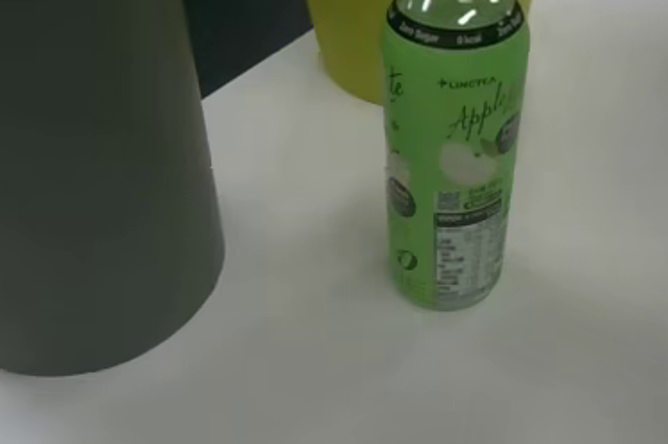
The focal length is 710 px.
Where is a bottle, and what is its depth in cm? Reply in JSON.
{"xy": [455, 56], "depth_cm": 26.9}
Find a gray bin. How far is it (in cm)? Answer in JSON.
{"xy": [97, 206], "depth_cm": 30.0}
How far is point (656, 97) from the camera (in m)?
0.514
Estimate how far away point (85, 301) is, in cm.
33.4
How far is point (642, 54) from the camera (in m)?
0.550
